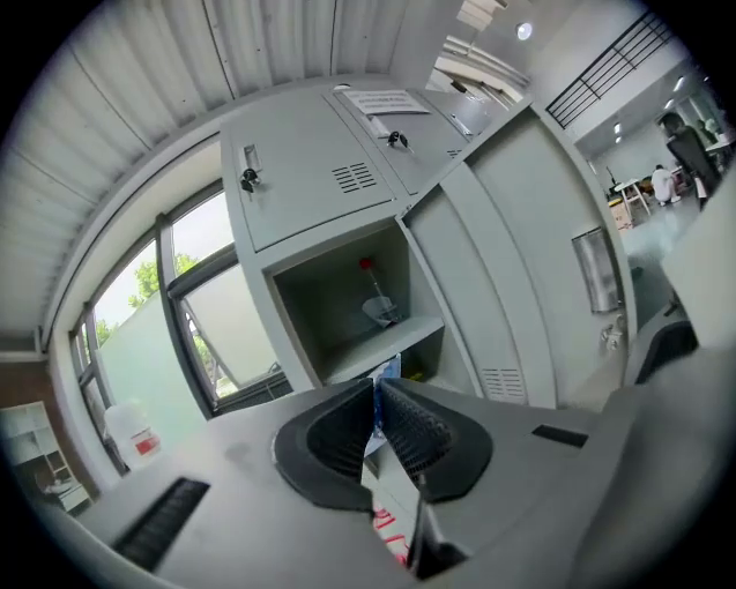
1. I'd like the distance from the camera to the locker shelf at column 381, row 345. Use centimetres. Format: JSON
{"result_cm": 34.8}
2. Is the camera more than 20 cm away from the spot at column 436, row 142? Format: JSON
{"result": true}
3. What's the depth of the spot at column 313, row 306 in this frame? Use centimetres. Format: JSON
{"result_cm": 62.0}
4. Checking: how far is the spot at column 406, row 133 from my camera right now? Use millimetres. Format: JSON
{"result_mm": 326}
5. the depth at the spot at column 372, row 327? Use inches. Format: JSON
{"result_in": 25.3}
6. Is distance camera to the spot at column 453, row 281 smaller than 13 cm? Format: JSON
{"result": false}
